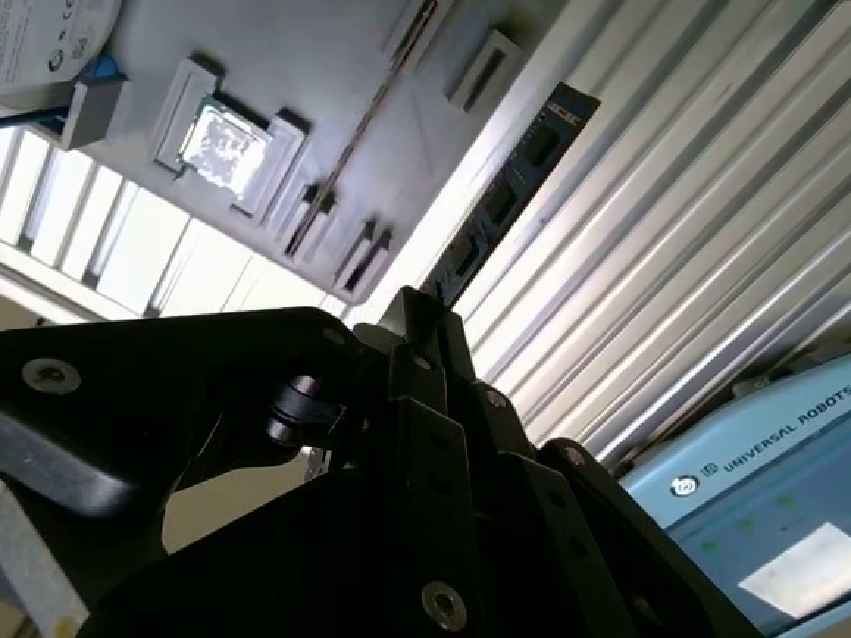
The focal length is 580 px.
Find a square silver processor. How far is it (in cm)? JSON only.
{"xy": [225, 147], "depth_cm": 28.5}
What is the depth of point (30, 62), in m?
0.222
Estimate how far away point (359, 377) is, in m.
0.110
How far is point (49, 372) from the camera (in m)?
0.074
